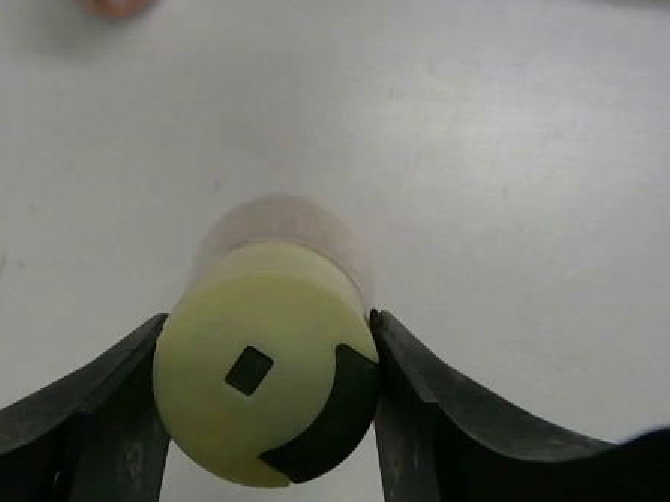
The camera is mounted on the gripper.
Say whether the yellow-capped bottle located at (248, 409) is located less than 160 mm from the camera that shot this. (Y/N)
Y
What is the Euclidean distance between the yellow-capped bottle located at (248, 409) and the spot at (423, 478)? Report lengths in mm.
around 36 mm
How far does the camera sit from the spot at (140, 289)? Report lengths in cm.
around 30.9 cm
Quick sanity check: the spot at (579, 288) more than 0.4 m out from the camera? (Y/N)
N
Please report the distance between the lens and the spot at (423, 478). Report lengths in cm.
around 9.1 cm
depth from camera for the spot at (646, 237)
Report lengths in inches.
around 11.7 in
